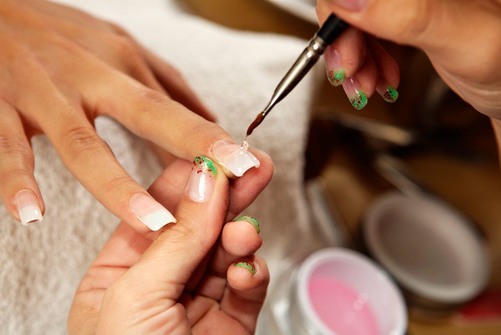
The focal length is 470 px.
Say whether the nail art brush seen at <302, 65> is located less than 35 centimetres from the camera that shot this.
Yes
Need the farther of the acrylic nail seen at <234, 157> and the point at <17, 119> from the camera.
The point at <17, 119>
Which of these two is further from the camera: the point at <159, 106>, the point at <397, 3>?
The point at <159, 106>
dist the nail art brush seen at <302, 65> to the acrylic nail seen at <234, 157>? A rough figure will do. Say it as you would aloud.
Four centimetres
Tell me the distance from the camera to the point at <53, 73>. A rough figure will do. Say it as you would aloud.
Twenty centimetres
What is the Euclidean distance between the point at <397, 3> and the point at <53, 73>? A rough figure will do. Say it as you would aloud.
Fourteen centimetres
